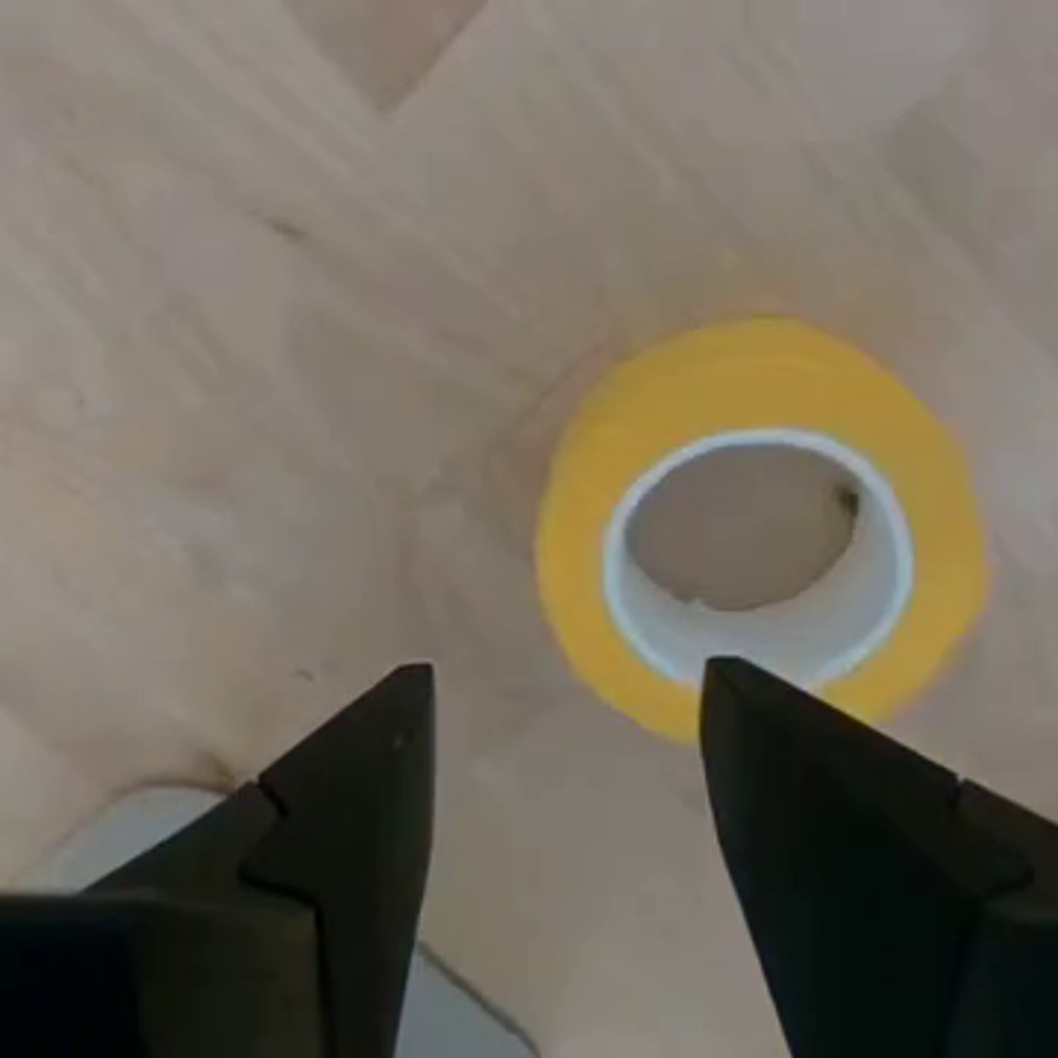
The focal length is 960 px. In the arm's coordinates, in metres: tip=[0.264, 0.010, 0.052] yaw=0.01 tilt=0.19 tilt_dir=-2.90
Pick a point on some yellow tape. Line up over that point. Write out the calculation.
Yellow tape: pixel (759, 565)
Where the gripper would land: (590, 573)
Offset right in the picture ~ 0.028 m
Offset up in the picture ~ -0.009 m
Picture right, in the arm's axes = (cos(yaw), sin(yaw)) = (cos(0.01), sin(0.01)) = (1.000, 0.010)
Picture up, in the arm's axes = (-sin(yaw), cos(yaw)) = (-0.010, 1.000)
Move = offset right * picture right + offset up * picture up = 0.028 * (1.000, 0.010) + (-0.009) * (-0.010, 1.000) = (0.028, -0.009) m
New position = tip + move = (0.264, 0.010) + (0.028, -0.009) = (0.292, 0.001) m
Length of the move = sqrt(0.028**2 + (-0.009)**2) = 0.029 m
Lined up to begin with (within 0.02 m)? 0.029 >= 0.02, so no
